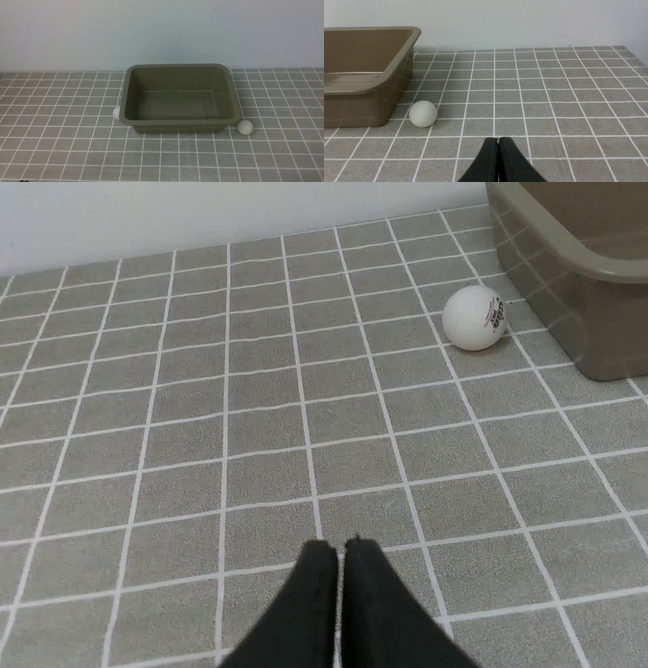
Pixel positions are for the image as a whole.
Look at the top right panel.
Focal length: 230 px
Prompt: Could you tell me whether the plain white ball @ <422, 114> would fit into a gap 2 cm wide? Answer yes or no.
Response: no

